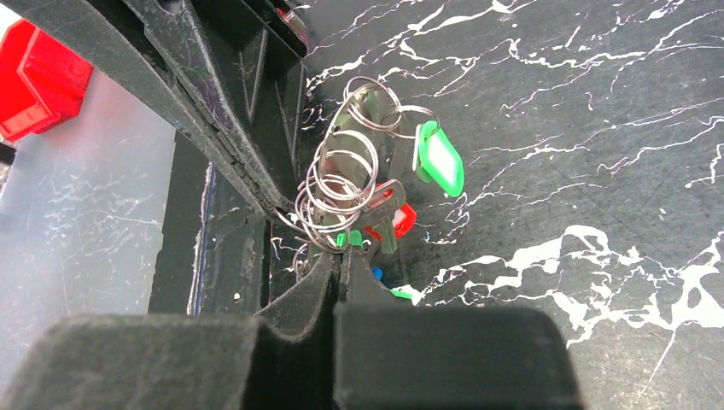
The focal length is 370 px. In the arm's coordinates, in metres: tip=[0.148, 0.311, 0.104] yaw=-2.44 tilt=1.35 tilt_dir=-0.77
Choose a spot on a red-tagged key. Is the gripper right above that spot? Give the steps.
Red-tagged key: at (408, 218)
Where the gripper would land: (411, 297)
Offset right in the image ≈ 0.015 m
Offset up in the image ≈ 0.029 m
Image right, in the arm's axes = (cos(yaw), sin(yaw)) = (cos(-2.44), sin(-2.44)) = (-0.764, -0.645)
Image up, in the arm's axes = (-sin(yaw), cos(yaw)) = (0.645, -0.764)
Move = offset right × image right + offset up × image up = 0.015 × (-0.764, -0.645) + 0.029 × (0.645, -0.764) = (0.007, -0.032) m
Target = tip + move = (0.148, 0.311) + (0.007, -0.032) = (0.155, 0.279) m
Length of the move = √(0.007² + (-0.032)²) = 0.033 m
Lined up (within 0.02 m)? 0.033 ≥ 0.02, so no
